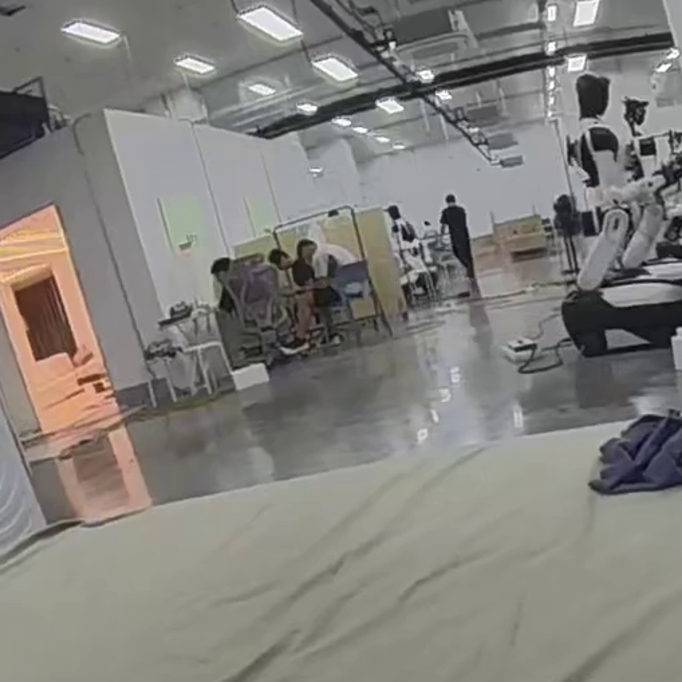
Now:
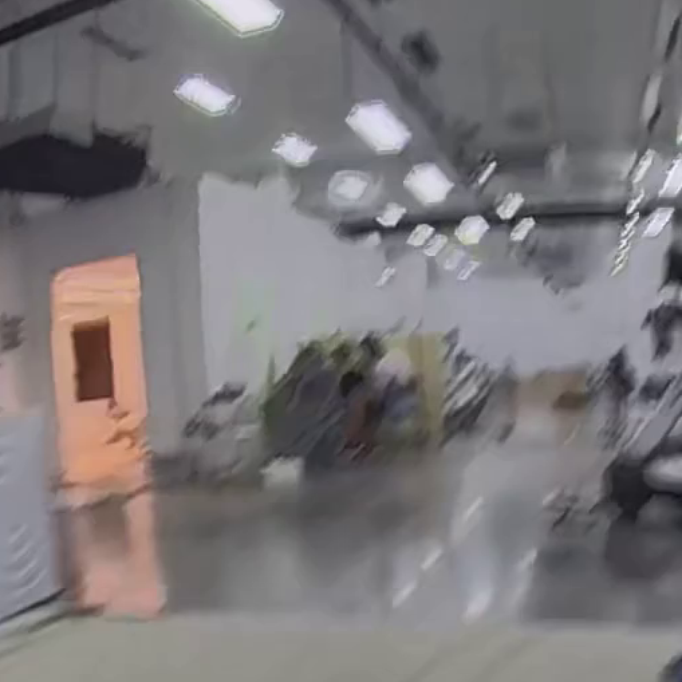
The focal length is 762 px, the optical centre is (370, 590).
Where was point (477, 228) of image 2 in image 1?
[395, 104]
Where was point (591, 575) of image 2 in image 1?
[564, 408]
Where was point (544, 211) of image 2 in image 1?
[460, 73]
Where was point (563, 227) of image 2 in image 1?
[483, 85]
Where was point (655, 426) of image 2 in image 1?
[602, 256]
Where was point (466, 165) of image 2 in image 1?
[370, 44]
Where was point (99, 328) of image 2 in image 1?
[42, 283]
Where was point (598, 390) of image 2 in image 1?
[552, 237]
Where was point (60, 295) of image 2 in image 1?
out of view
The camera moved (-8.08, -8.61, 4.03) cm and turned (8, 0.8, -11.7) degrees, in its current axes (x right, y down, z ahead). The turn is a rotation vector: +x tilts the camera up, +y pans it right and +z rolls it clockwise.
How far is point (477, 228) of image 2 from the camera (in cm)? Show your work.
Match in image 1: (395, 104)
Lens distortion: too large to triangulate
Depth by eye ≈ 721.7 cm
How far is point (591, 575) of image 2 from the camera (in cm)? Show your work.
Match in image 1: (564, 408)
Lens distortion: too large to triangulate
Depth by eye ≈ 323.6 cm
